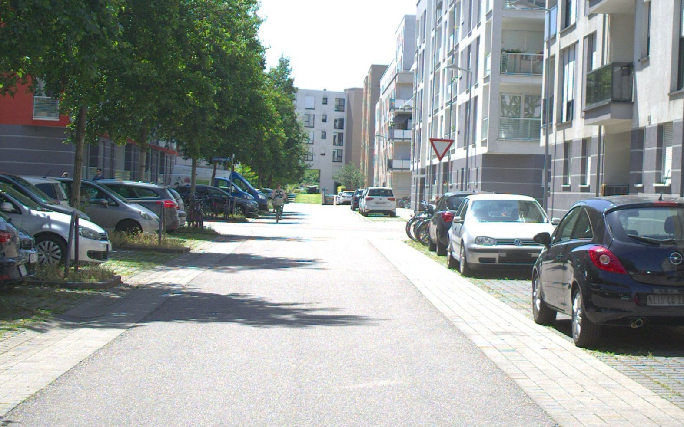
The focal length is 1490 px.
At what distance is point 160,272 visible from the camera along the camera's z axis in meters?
25.4

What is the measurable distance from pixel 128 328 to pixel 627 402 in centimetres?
653

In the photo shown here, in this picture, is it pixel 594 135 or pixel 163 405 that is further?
pixel 594 135

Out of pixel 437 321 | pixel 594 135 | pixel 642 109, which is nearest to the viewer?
pixel 437 321

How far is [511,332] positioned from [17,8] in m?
11.5

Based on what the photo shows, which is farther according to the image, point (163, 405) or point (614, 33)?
point (614, 33)

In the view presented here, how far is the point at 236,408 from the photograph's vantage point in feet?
32.8

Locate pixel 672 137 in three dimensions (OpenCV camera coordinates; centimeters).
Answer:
(715, -163, 3218)

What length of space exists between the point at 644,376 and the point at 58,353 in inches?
200

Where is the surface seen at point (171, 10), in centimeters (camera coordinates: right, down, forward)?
(-385, -456, 3349)

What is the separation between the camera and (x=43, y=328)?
15506 millimetres

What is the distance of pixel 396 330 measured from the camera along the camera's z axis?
15813 mm

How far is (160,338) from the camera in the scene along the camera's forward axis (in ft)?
47.6

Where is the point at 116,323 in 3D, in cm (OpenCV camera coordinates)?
(-245, 119, 1621)

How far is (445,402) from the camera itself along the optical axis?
10.4m

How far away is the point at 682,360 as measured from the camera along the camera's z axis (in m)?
13.4

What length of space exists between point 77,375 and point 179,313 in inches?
232

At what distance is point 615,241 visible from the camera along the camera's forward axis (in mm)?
13934

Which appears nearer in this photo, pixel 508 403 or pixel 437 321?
pixel 508 403

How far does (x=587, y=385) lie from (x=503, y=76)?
175 ft

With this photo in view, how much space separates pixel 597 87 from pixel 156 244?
47.5 ft

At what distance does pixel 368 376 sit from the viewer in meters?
11.8

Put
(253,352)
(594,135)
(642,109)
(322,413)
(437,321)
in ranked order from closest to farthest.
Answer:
(322,413)
(253,352)
(437,321)
(642,109)
(594,135)
